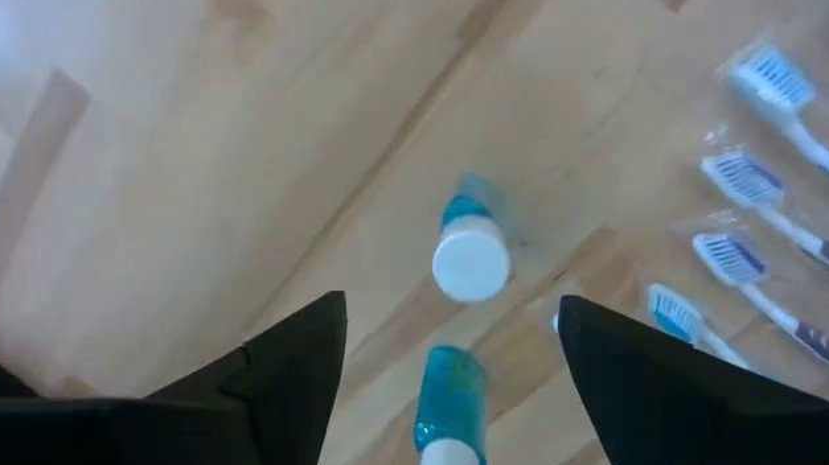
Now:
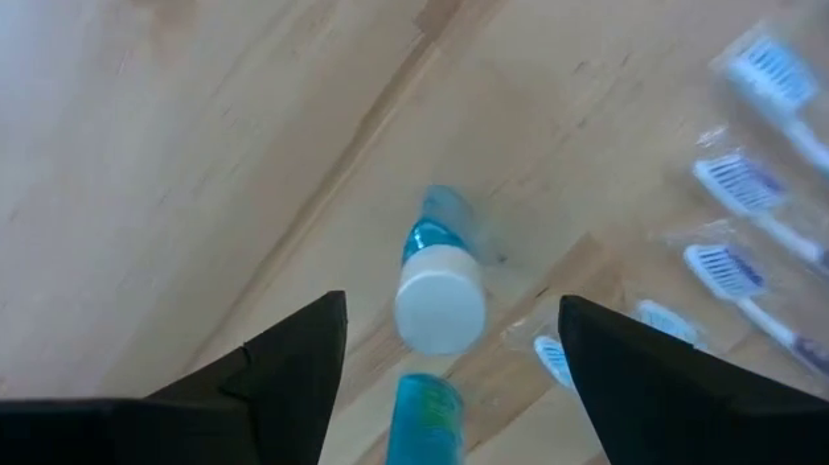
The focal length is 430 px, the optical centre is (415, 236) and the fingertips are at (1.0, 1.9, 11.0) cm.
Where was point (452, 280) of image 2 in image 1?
[484, 239]
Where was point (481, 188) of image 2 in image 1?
[510, 177]
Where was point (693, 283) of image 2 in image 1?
[700, 269]
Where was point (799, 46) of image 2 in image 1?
[798, 55]
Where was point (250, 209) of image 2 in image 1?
[304, 195]
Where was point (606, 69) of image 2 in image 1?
[622, 75]
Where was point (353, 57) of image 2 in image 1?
[401, 63]
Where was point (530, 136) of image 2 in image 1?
[554, 134]
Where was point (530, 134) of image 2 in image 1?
[554, 132]
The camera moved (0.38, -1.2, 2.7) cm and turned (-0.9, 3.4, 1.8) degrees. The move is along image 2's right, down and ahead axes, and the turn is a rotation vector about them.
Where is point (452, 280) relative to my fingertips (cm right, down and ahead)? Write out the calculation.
Match in image 1: (484, 239)
Lens distortion: small
Without the rotation = (484, 239) rotated by (0.9, -3.4, -1.8) degrees = (458, 230)
Disparity in y = 230 − 280 = -50 px
Pixels from centre = 230 − 236 = -6 px
Depth = (focal length × move down − pixels from centre × move ahead) / disparity = (430 × (-1.2) − (-6) × 2.7) / (-50) = (-516 − (-16.2)) / (-50) = -499.8 / (-50) = 10.0 cm
Right of the camera = (x − centre x) × depth / focal length = (452 − 415) × 10.0 / 430 = 0.9 cm
Down from the camera = (y − centre y) × depth / focal length = (280 − 236) × 10.0 / 430 = 1.0 cm
From the fingertips = (right, down, depth) − fingertips = (0.9, 1.0, 10.0) − (1.0, 1.9, 11.0) = (-0.1, -0.9, -1.0) cm
Between the fingers? maybe
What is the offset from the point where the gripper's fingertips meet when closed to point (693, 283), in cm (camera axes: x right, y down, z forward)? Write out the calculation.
Match in image 1: (700, 269)
Lens distortion: small
Without the rotation = (700, 269) rotated by (0.9, -3.4, -1.8) degrees = (665, 253)
Disparity in y = 253 − 283 = -30 px
Pixels from centre = 253 − 236 = 17 px
Depth = (focal length × move down − pixels from centre × move ahead) / disparity = (430 × (-1.2) − 17 × 2.7) / (-30) = (-516 − 45.9) / (-30) = -561.9 / (-30) = 18.7 cm
Right of the camera = (x − centre x) × depth / focal length = (693 − 415) × 18.7 / 430 = 12.1 cm
Down from the camera = (y − centre y) × depth / focal length = (283 − 236) × 18.7 / 430 = 2.0 cm
From the fingertips = (right, down, depth) − fingertips = (12.1, 2.0, 18.7) − (1.0, 1.9, 11.0) = (11.1, 0.1, 7.7) cm
Between the fingers? no
